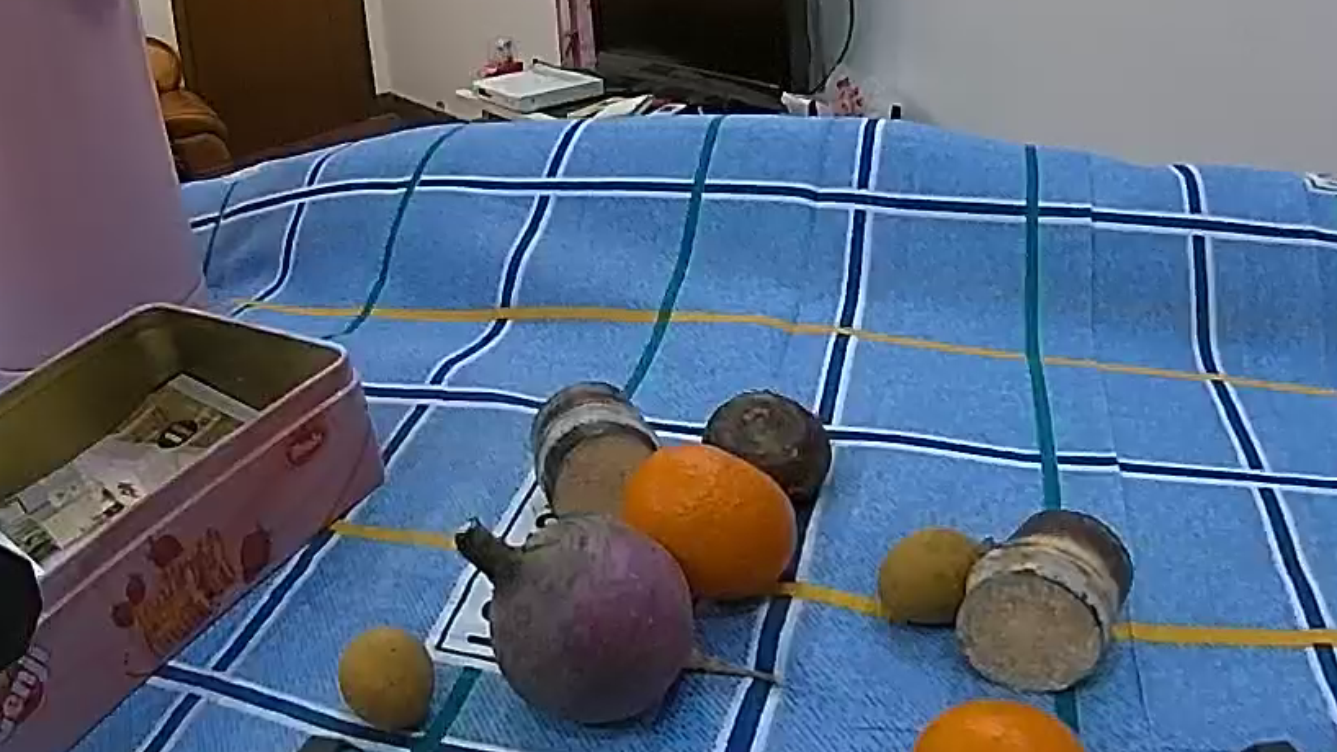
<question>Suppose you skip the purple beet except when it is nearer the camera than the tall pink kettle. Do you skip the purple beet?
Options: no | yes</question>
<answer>no</answer>
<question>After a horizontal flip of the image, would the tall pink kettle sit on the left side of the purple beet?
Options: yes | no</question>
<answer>no</answer>
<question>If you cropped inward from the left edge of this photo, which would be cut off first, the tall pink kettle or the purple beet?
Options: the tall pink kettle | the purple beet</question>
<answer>the tall pink kettle</answer>
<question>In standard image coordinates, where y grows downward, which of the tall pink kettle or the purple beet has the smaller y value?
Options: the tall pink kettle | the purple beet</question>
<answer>the tall pink kettle</answer>
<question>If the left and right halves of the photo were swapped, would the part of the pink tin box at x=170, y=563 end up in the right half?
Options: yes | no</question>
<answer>yes</answer>
